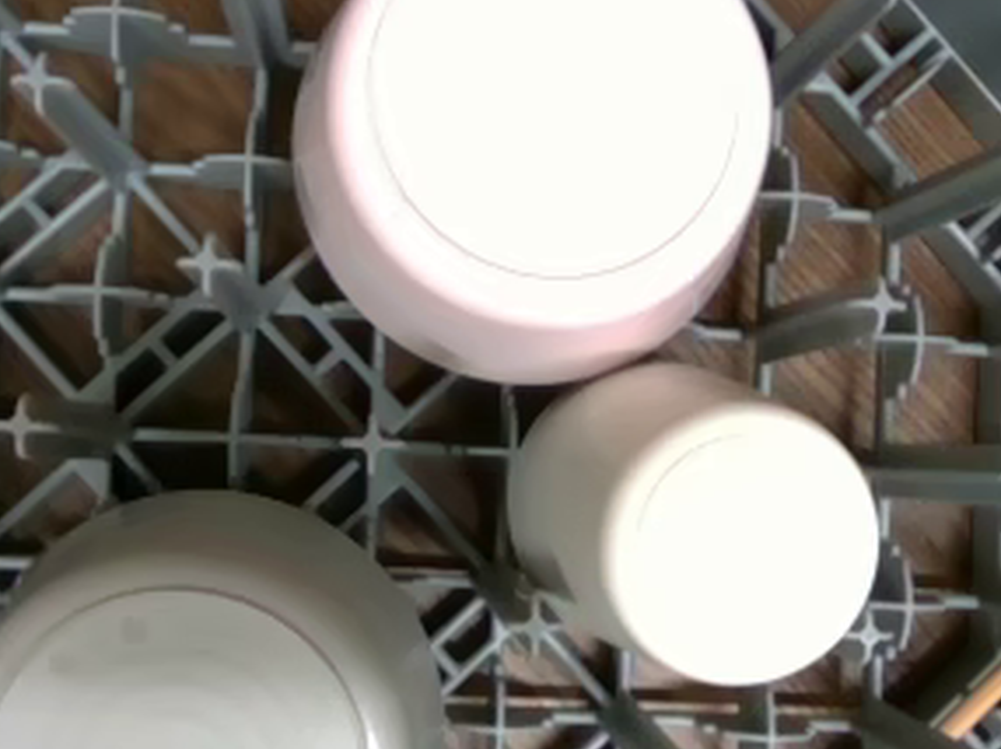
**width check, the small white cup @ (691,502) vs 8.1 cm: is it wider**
Nope

